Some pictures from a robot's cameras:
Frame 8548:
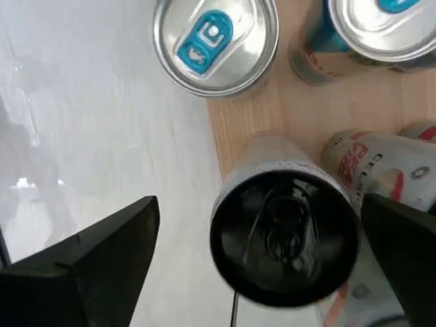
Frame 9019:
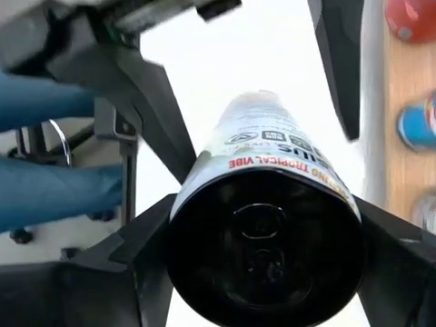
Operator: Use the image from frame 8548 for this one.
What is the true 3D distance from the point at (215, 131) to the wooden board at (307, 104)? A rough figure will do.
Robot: 80mm.
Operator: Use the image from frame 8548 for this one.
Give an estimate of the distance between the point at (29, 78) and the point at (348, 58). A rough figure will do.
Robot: 317mm.
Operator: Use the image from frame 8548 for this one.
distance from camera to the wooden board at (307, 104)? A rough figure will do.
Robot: 239mm.
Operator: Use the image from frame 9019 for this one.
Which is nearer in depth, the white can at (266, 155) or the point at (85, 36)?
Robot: The white can at (266, 155).
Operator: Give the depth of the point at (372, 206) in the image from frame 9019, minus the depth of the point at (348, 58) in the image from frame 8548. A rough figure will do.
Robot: -22mm.
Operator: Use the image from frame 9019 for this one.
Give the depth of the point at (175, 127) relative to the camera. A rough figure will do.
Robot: 125mm.
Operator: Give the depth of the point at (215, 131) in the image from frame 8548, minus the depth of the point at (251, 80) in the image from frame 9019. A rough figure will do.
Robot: -81mm.
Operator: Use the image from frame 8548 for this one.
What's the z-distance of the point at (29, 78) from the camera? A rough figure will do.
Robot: 312mm.
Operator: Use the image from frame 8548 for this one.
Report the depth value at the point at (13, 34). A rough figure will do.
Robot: 306mm.
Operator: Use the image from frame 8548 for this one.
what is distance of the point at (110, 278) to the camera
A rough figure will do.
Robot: 71mm.
